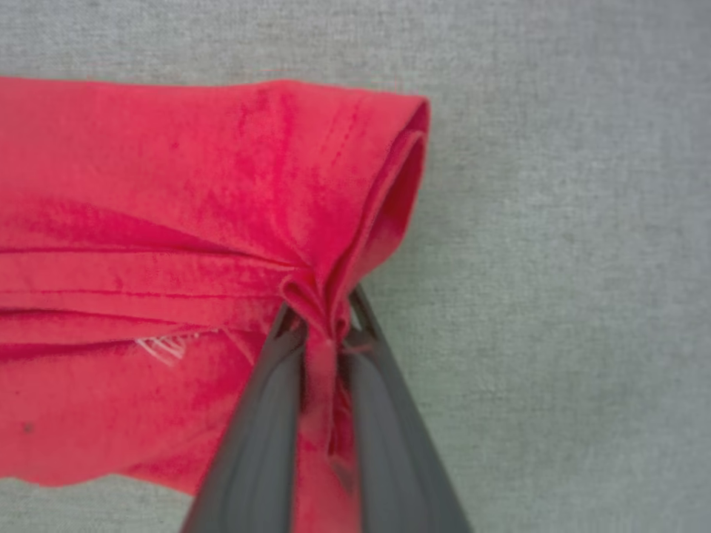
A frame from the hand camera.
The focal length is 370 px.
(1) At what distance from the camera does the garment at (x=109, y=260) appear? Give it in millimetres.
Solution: ~108 millimetres
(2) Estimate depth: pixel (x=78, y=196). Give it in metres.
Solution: ~0.104 metres
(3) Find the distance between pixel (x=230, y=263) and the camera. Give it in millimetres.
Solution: ~109 millimetres
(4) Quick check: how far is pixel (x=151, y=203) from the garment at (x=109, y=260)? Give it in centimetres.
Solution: ~2.3 centimetres
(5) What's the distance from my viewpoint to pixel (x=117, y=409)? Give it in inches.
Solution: ~4.4 inches
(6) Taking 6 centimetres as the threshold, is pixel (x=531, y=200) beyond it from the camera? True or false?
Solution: true
